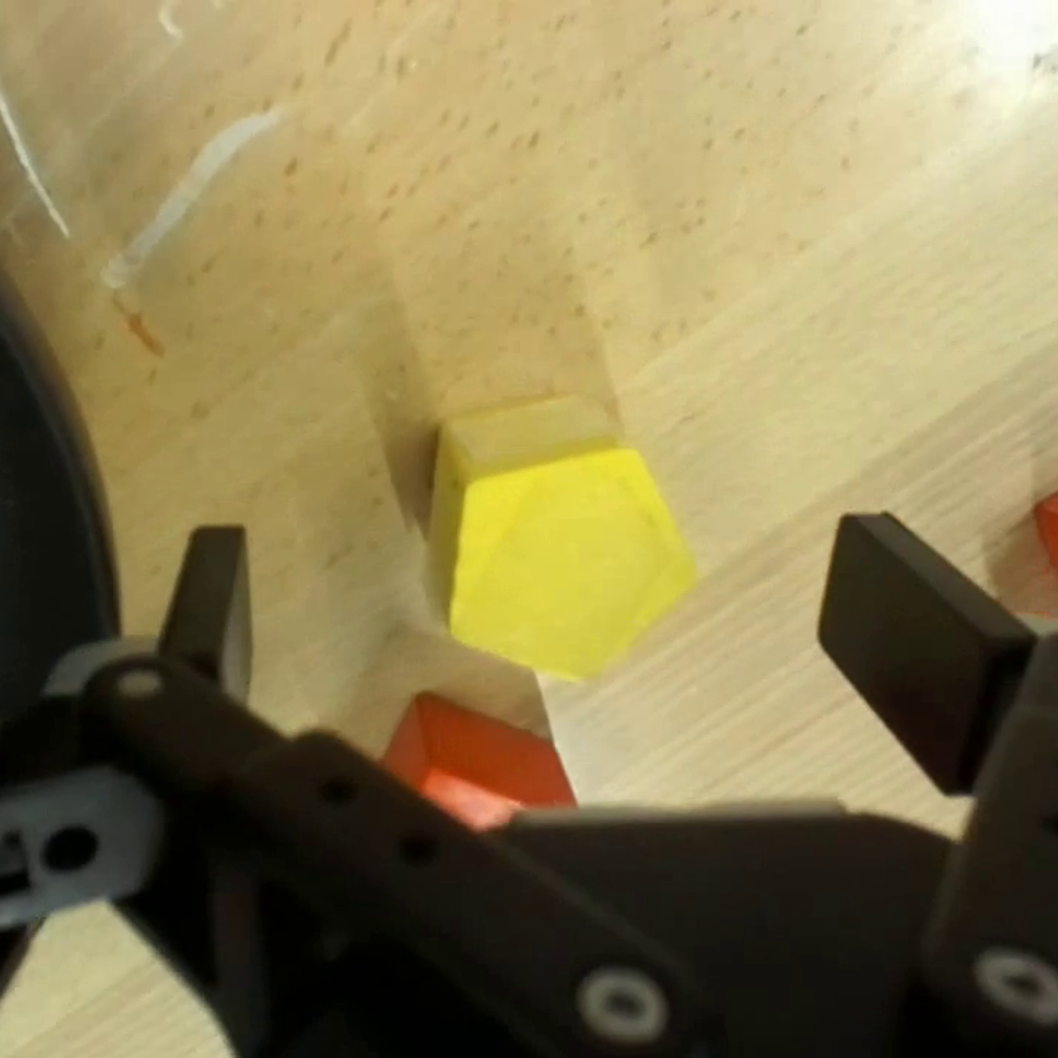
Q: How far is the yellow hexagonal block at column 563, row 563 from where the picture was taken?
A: 18.9 centimetres
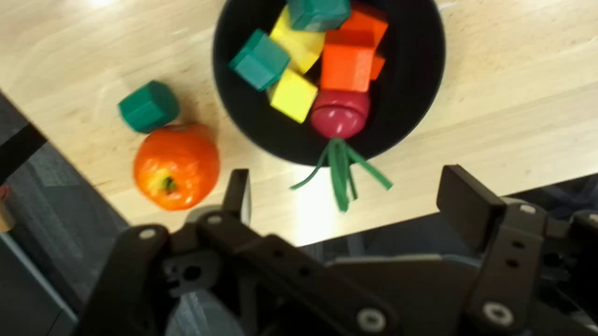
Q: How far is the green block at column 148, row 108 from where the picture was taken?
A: 29.7 centimetres
